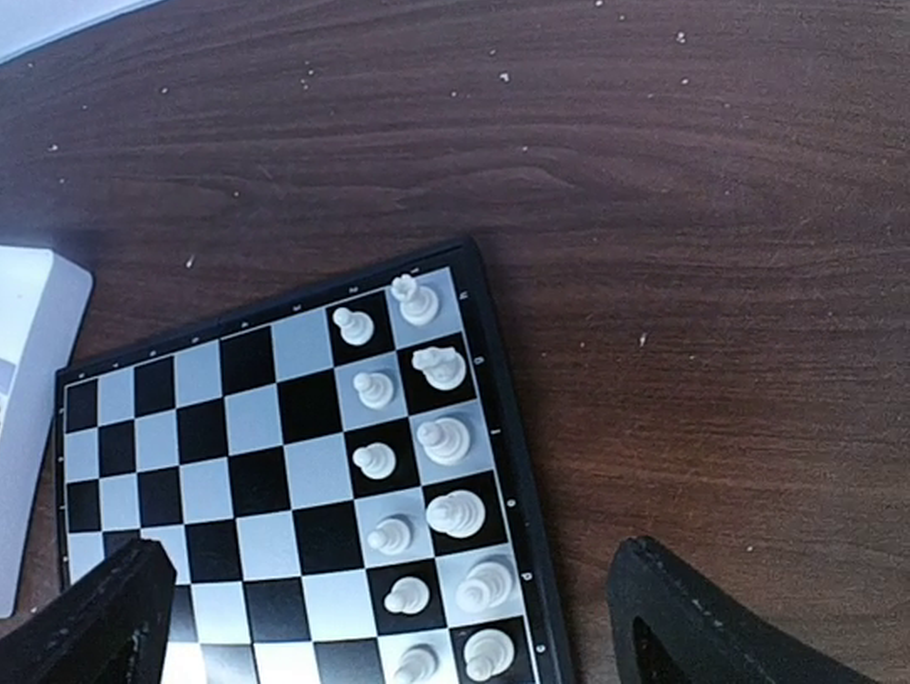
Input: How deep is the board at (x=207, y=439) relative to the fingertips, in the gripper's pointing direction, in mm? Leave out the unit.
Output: 156
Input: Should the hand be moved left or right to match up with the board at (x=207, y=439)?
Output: left
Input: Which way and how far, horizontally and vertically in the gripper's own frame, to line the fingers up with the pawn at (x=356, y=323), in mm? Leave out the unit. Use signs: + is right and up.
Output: (-13, -36)
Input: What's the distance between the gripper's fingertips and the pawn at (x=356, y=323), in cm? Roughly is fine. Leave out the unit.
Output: 17
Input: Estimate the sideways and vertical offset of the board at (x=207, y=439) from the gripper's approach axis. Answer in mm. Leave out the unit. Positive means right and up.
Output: (-91, -100)
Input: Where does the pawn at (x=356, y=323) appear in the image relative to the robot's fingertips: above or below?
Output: above
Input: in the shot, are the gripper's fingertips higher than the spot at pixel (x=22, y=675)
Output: yes
